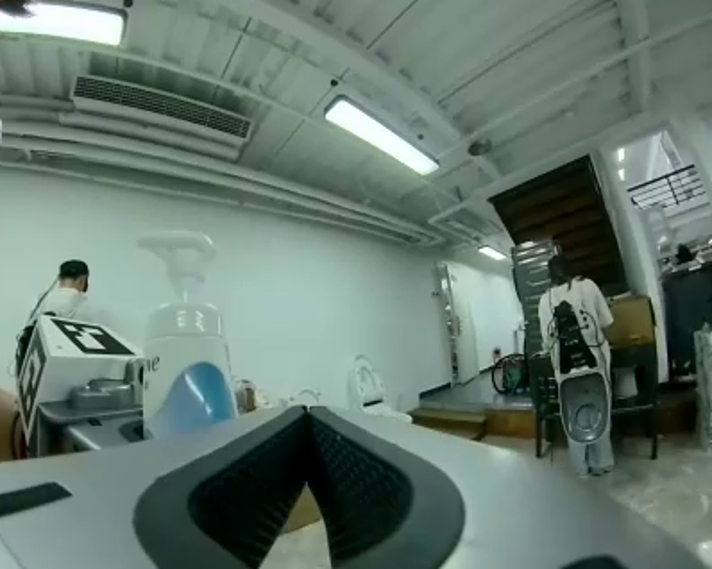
[INFO] sensor-to-pixel [288, 135] distance: 7 feet
[INFO] sensor-to-pixel [127, 88] distance: 4 feet
[INFO] sensor-to-pixel [265, 310] distance: 8 feet
[INFO] sensor-to-pixel [444, 271] distance: 16 feet
